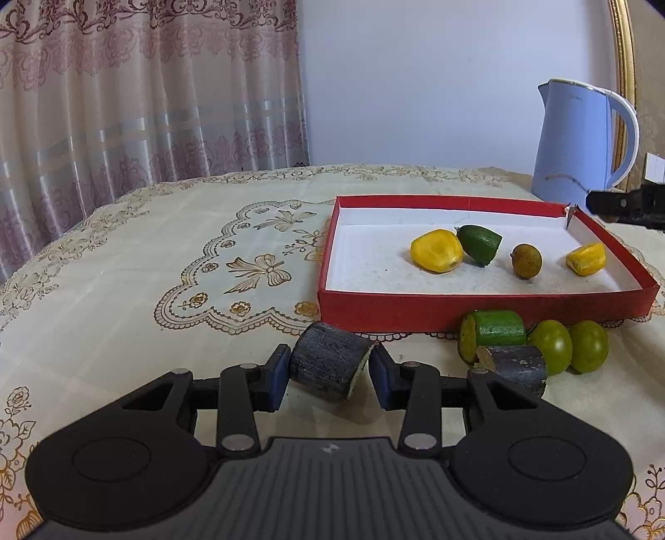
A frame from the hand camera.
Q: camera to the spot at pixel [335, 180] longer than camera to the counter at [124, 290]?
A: yep
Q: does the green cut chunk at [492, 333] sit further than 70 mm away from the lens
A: yep
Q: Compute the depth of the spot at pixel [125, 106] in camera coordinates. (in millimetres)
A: 645 mm, roughly.
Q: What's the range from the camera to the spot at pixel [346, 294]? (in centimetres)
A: 18.9 cm, roughly.
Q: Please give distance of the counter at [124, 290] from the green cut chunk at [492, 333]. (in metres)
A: Best guess: 0.321 m.
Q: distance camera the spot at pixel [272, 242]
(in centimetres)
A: Around 33.2 cm.
